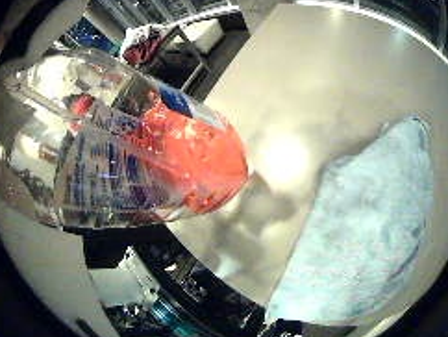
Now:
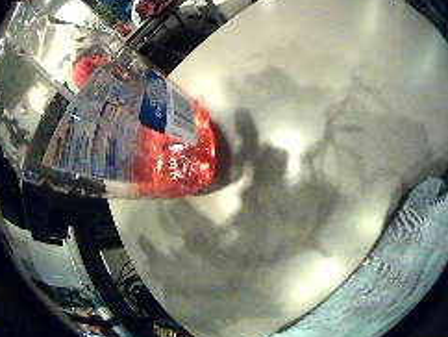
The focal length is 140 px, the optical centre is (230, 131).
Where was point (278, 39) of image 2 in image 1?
[250, 99]
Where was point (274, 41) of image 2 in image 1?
[248, 101]
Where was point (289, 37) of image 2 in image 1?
[256, 97]
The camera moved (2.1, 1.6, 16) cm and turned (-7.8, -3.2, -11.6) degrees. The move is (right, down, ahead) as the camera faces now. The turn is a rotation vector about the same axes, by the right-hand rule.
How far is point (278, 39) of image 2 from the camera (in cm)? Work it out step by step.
Match in image 1: (250, 99)
Lens distortion: too large to triangulate
Estimated depth ≈ 16.6 cm
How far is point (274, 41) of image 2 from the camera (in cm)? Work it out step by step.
Match in image 1: (248, 101)
Lens distortion: too large to triangulate
Estimated depth ≈ 16.7 cm
